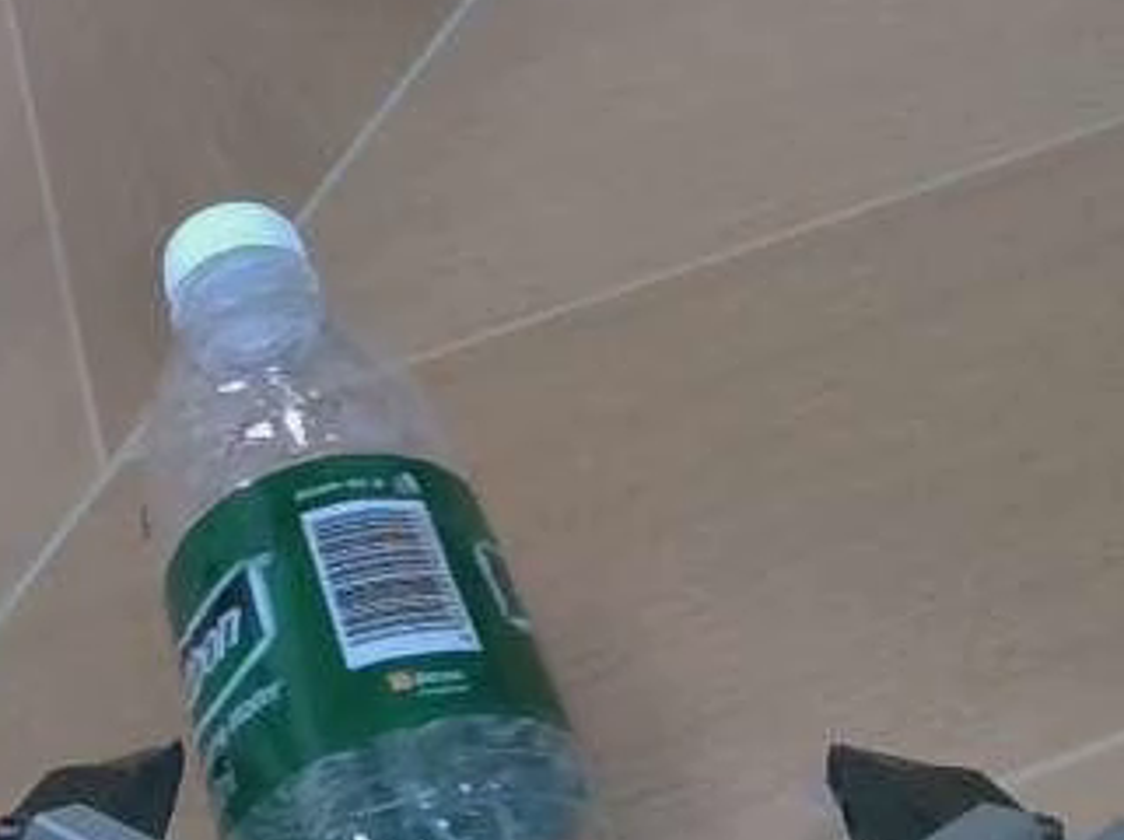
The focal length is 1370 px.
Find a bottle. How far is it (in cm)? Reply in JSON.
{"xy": [383, 743], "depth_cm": 19.8}
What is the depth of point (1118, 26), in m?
0.35
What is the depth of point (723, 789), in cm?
24.6
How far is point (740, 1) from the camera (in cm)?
38.3
